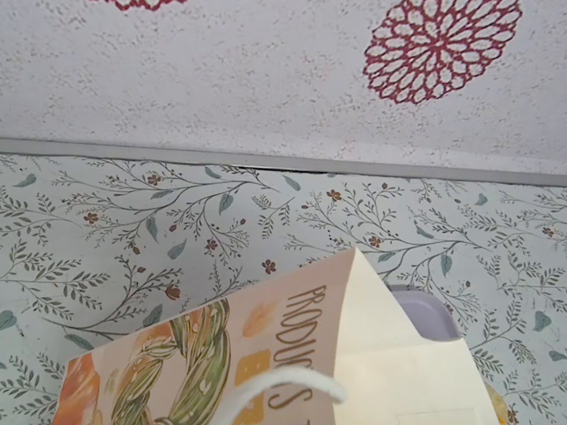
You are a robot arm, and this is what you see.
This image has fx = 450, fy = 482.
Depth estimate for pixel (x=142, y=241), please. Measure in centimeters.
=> 49.8 cm
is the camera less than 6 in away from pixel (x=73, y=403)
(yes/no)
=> no
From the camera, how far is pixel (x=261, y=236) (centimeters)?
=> 55.2 cm
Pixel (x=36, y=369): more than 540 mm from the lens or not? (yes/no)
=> no
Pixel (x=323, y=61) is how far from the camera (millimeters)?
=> 563 mm
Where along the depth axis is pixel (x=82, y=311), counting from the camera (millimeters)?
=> 434 mm
